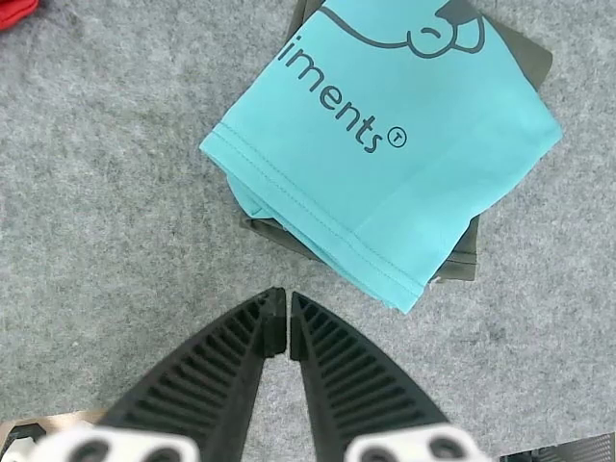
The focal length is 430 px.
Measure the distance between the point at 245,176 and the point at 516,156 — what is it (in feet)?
0.515

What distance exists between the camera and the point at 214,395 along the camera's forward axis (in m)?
0.089

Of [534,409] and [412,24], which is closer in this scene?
[412,24]

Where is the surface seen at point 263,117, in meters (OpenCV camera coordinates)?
(-0.028, -0.059, 0.225)

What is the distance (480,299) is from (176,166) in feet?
0.743

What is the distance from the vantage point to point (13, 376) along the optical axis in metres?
0.255

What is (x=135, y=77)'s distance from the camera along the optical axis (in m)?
0.246

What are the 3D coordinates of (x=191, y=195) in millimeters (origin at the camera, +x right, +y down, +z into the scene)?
(-76, -22, 261)

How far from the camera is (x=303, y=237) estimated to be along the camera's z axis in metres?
0.228

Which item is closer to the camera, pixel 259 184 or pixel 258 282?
pixel 259 184

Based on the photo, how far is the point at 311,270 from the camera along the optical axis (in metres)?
0.284

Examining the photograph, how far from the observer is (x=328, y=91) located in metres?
0.233

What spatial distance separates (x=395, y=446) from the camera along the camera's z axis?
2.91 inches

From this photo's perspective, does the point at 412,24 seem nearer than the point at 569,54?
Yes

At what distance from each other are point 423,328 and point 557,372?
0.121 m

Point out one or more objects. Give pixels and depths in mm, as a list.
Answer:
- folded teal shirt (385, 135): 243 mm

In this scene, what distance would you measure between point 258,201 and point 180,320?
0.100m

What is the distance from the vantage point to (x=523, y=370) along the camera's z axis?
1.082ft
